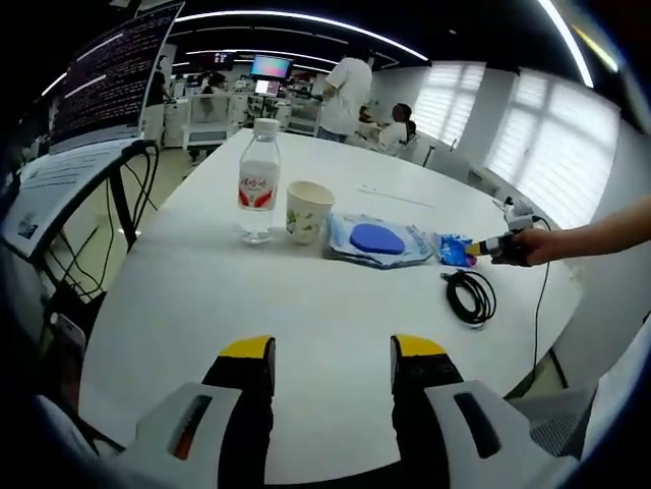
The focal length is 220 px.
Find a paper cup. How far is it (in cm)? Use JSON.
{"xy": [310, 194], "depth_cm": 32.5}
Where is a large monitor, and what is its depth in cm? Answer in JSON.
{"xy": [268, 68], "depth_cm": 226.2}
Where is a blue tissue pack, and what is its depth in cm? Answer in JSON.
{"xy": [388, 245], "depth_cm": 38.2}
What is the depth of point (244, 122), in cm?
338.3
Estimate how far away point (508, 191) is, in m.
2.03
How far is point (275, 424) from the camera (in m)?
0.14
